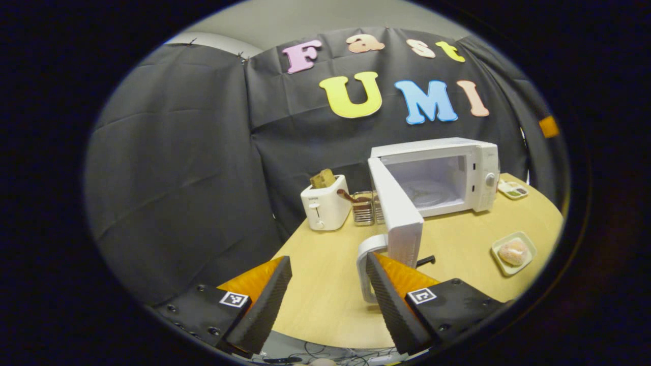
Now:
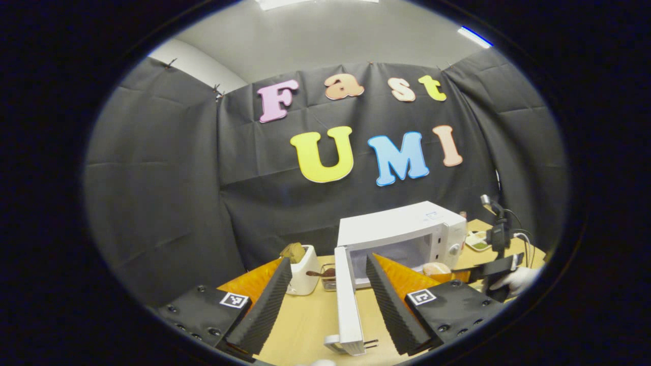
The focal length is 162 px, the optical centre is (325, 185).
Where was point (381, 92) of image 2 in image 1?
[401, 48]
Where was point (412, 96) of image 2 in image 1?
[432, 54]
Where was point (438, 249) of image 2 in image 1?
[474, 178]
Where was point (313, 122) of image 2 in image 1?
[339, 70]
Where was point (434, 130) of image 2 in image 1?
[458, 83]
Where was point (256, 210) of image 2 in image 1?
[287, 149]
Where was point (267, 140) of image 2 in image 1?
[296, 86]
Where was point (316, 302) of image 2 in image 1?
[344, 239]
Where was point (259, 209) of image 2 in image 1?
[291, 147]
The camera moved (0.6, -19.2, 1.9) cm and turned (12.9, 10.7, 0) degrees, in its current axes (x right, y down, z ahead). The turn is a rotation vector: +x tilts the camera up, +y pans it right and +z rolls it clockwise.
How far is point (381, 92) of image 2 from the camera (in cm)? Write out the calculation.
In image 1: (401, 48)
Lens distortion: too large to triangulate
Depth: about 87.0 cm
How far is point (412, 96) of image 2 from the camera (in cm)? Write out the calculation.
In image 1: (432, 54)
Lens distortion: too large to triangulate
Depth: about 85.5 cm
